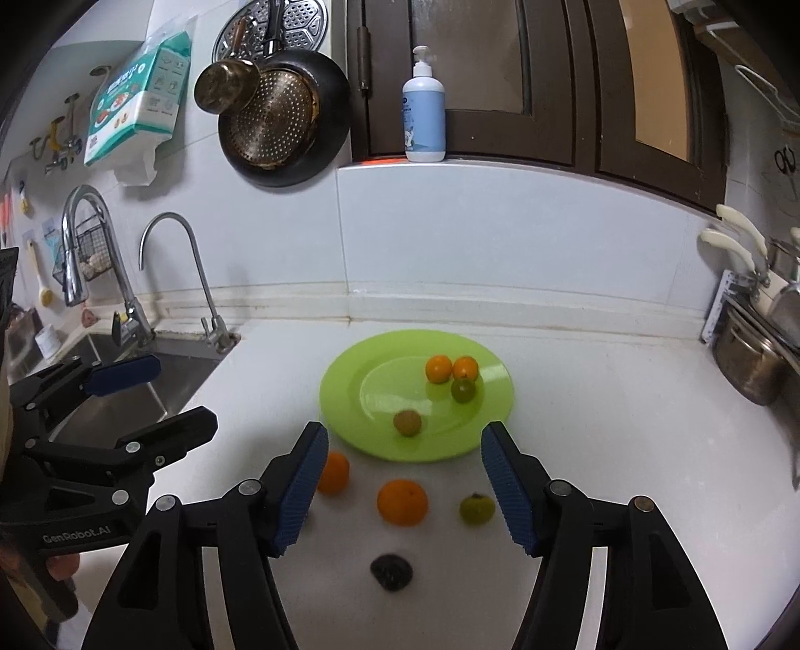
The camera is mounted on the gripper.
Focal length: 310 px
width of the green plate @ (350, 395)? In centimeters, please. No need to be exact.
~21 centimeters.
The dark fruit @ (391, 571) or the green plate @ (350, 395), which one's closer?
The dark fruit.
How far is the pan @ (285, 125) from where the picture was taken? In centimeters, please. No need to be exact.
~31 centimeters.
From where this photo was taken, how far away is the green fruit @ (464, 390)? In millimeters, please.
~325 millimeters.
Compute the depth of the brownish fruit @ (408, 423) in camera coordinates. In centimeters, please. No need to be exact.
~29 centimeters.
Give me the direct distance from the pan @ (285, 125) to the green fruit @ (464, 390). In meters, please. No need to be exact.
~0.41 meters.
